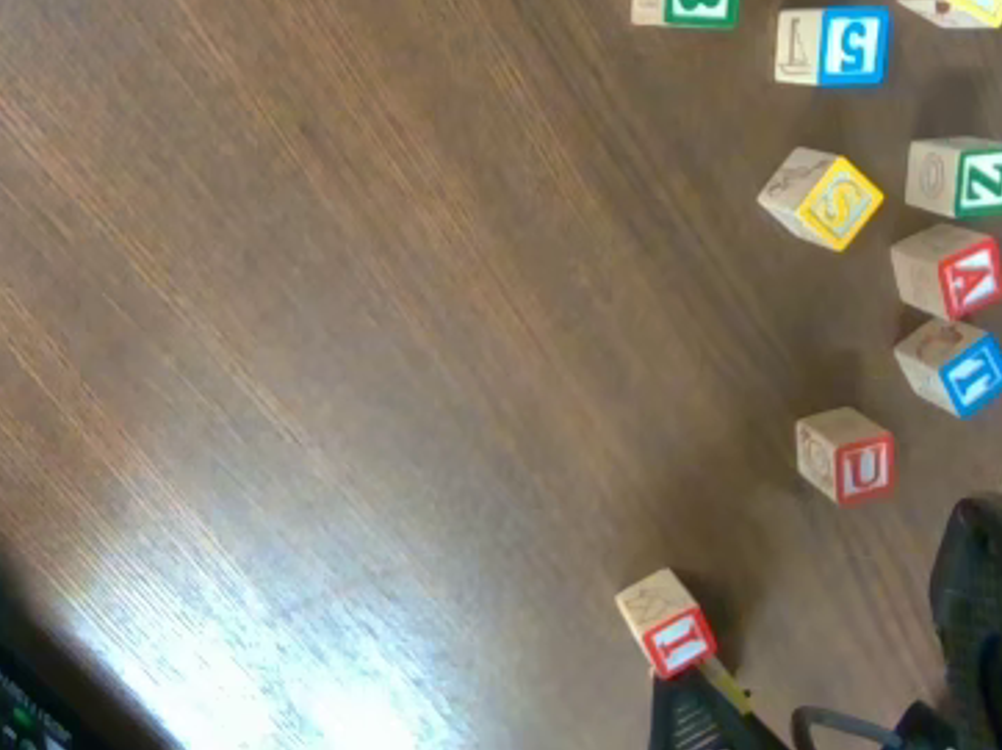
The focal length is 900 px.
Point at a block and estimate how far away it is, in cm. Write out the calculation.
Pixel: (817, 197)
Opposite edges: (783, 167), (858, 228)
Span in pixels = sqrt((858 - 783)**2 + (228 - 167)**2) = 97 px
Actual span ~ 4.0 cm
Distance = focal length * actual span / span in pixels = 900 * 4.0 / 97 = 37.1 cm
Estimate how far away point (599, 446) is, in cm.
41.0
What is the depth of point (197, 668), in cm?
39.7
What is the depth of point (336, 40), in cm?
34.4
